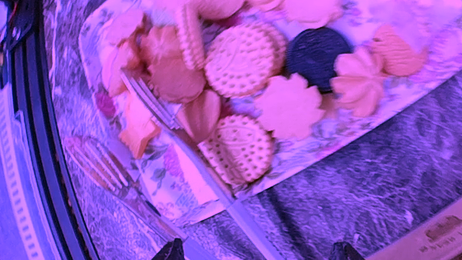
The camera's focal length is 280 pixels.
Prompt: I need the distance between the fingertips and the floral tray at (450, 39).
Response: 7.7 inches

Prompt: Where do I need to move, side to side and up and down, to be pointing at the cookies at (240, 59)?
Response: left 0.4 inches and up 1.6 inches

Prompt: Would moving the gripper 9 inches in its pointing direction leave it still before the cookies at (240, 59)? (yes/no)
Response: no

